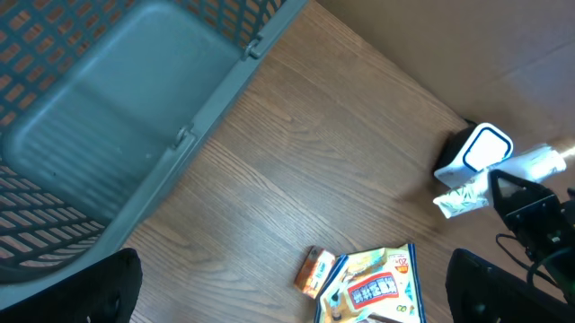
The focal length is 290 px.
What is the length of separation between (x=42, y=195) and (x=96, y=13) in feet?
0.89

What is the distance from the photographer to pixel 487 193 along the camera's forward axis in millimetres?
460

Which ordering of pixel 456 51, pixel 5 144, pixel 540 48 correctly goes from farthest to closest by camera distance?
pixel 456 51 > pixel 540 48 > pixel 5 144

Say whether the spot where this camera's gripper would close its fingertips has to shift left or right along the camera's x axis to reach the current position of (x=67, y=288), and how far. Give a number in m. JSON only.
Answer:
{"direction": "left", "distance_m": 0.051}

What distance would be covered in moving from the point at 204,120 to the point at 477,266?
0.692 ft

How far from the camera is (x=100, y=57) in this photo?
46.7 centimetres

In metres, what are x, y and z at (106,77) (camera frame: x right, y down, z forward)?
(-0.294, -0.137, 0.465)

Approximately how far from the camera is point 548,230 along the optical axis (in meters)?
0.37

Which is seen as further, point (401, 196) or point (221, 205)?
point (401, 196)

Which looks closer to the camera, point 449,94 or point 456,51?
point 456,51

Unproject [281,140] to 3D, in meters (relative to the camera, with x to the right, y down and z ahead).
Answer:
(-0.014, -0.041, 0.544)

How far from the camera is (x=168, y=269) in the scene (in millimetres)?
459

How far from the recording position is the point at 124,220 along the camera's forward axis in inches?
8.16

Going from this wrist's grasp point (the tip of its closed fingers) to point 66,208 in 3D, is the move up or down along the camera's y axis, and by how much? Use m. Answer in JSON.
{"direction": "down", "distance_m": 0.028}

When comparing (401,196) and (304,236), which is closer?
(304,236)

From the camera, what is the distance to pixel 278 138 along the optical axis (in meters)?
0.54

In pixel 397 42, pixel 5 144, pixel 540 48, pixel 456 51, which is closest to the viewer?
pixel 5 144

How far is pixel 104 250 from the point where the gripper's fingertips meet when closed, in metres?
0.16

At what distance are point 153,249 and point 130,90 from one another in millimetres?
260

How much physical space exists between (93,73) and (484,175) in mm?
647

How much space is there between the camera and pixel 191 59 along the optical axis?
0.51 m

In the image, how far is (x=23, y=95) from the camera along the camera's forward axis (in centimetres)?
40.1

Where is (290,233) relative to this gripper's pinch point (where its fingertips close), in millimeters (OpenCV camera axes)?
(3, 92, 420)

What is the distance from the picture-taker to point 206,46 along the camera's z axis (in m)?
0.51

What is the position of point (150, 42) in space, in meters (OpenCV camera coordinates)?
(-0.236, -0.204, 0.491)

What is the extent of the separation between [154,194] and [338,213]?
1.266 feet

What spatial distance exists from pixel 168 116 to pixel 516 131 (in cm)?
68.7
